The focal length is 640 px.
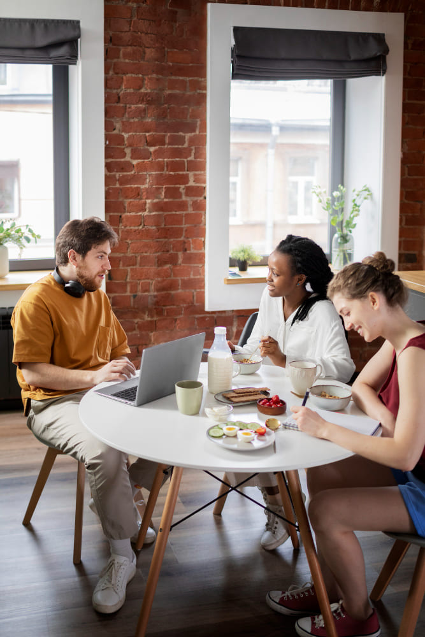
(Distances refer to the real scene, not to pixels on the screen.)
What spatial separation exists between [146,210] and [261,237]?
0.92 meters

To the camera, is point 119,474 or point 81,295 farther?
point 81,295

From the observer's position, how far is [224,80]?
12.7ft

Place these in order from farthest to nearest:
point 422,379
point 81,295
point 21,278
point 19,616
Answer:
point 21,278, point 81,295, point 19,616, point 422,379

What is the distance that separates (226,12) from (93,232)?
2.09m

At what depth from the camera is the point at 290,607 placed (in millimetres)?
2010

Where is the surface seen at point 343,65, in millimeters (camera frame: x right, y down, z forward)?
(826, -1597, 4023)

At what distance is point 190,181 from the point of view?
4.02 m

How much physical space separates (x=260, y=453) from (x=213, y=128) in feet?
8.93

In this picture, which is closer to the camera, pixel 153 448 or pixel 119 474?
pixel 153 448

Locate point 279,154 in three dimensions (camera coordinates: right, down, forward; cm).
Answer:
(47, -114, 443)

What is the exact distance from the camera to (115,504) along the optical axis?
2010mm

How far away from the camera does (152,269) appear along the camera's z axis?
4039mm

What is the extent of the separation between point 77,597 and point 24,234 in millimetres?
2551

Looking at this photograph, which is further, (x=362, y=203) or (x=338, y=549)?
(x=362, y=203)

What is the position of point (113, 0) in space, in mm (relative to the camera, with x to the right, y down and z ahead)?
(-578, -1852, 3703)

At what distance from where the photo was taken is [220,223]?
158 inches

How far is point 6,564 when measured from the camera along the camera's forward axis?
2270 millimetres

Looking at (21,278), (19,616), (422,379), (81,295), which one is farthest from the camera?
(21,278)

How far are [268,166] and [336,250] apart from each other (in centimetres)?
75

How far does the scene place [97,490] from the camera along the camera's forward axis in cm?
201

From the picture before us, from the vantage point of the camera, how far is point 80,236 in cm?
244

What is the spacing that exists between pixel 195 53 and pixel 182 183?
2.55ft
